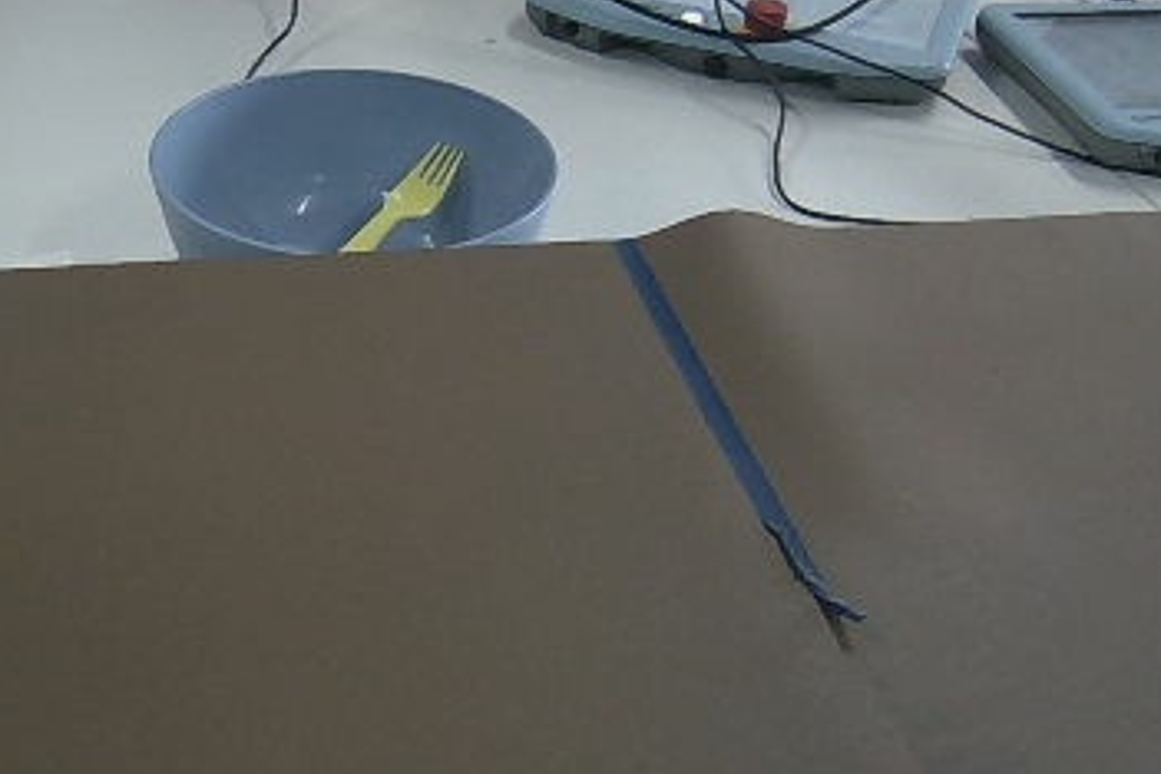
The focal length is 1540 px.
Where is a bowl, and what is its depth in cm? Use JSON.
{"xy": [276, 163], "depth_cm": 79.9}
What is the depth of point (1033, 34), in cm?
105.0
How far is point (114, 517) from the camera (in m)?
0.519
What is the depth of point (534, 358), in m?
0.598
